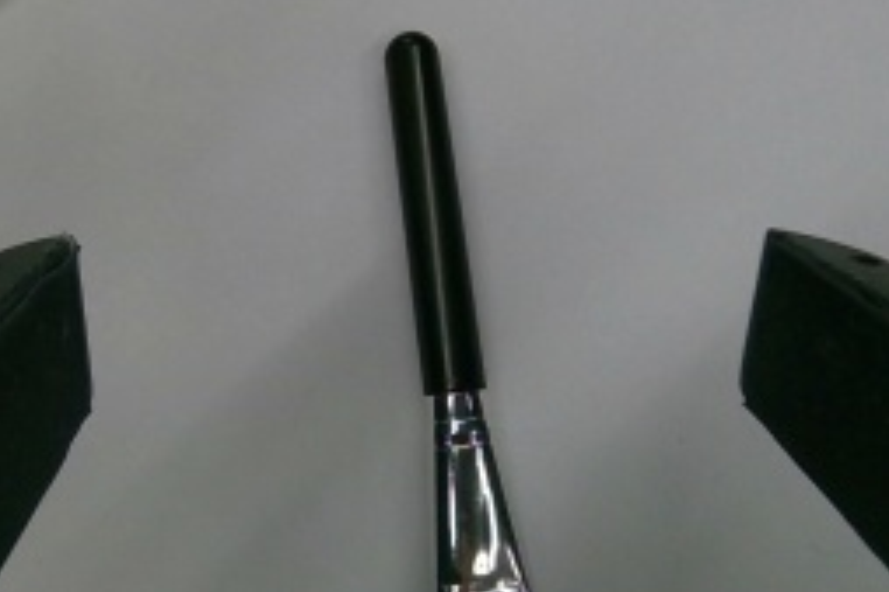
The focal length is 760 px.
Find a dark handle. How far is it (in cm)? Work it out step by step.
Pixel: (414, 78)
Edge pixels: (408, 37), (455, 391)
Span in pixels = sqrt((455 - 408)^2 + (391 - 37)^2) = 357 px
True span: about 7.2 cm
Distance from the camera = focal length * true span / span in pixels = 760 * 7.2 / 357 = 15.3 cm
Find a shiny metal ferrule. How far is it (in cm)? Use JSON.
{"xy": [467, 495], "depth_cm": 13.9}
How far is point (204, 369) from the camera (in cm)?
15.7
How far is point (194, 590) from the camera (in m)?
0.147
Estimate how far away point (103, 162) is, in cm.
17.1
